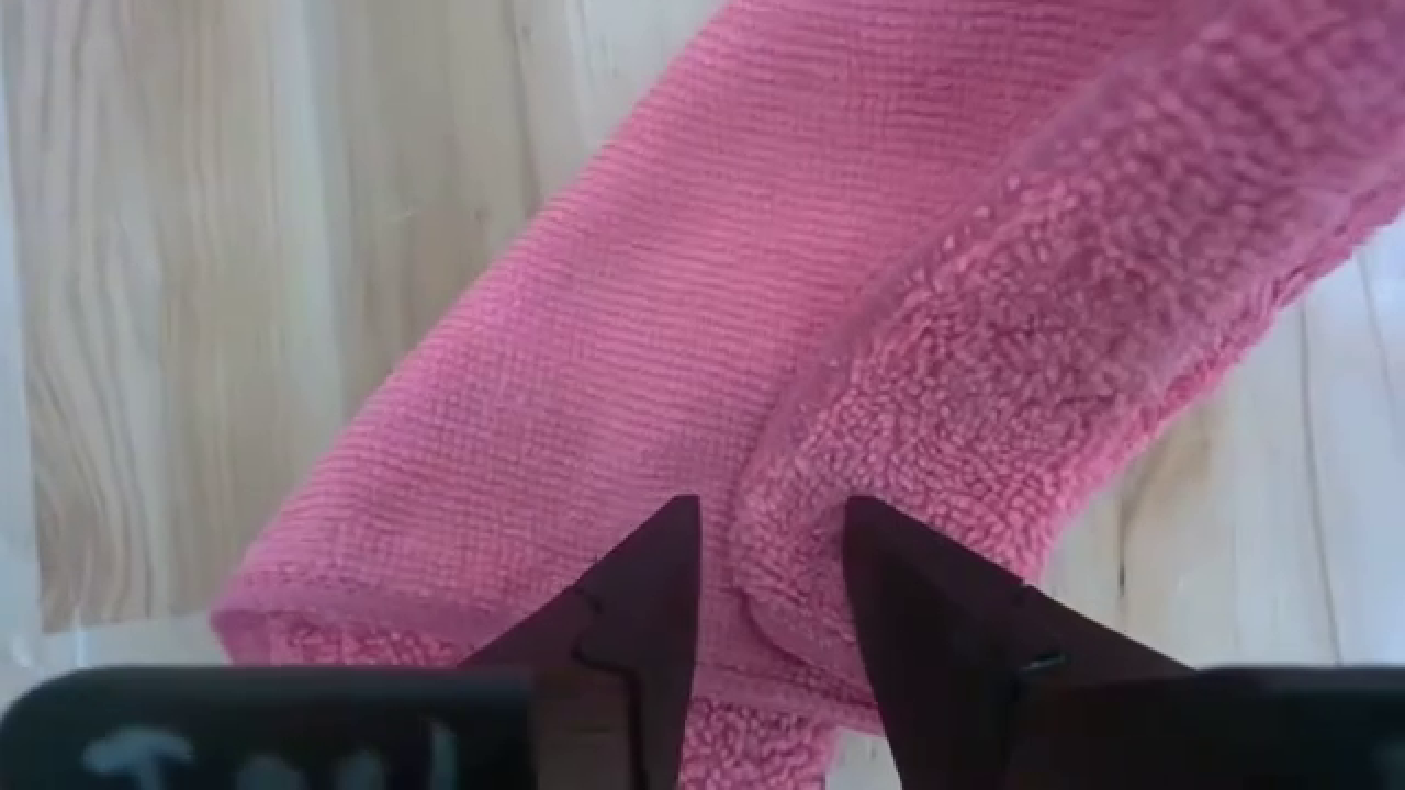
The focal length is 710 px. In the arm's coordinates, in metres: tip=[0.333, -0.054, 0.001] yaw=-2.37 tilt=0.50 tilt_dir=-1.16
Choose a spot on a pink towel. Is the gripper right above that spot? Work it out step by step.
Pink towel: at (767, 475)
Spot straight below the gripper: (774, 521)
Error right in the picture ~ -0.002 m
Error up in the picture ~ 0.006 m
Picture right, in the arm's axes = (cos(yaw), sin(yaw)) = (cos(-2.37), sin(-2.37)) = (-0.717, -0.697)
Picture up, in the arm's axes = (-sin(yaw), cos(yaw)) = (0.697, -0.717)
Move = error right * picture right + error up * picture up = -0.002 * (-0.717, -0.697) + 0.006 * (0.697, -0.717) = (0.006, -0.003) m
New position = tip + move = (0.333, -0.054) + (0.006, -0.003) = (0.339, -0.057) m
Distance to move = sqrt(0.006**2 + (-0.003)**2) = 0.007 m
Lined up (within 0.02 m)? 0.007 < 0.02, so yes
